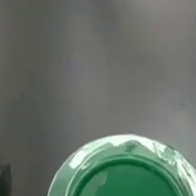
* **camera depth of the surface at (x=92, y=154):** 88 millimeters
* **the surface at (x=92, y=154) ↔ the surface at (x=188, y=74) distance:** 139 millimeters
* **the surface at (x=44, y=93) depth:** 216 millimeters
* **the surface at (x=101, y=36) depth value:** 228 millimeters
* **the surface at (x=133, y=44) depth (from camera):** 223 millimeters
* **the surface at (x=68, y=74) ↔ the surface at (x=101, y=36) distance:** 36 millimeters
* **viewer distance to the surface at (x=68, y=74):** 219 millimeters
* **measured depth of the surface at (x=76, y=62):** 222 millimeters
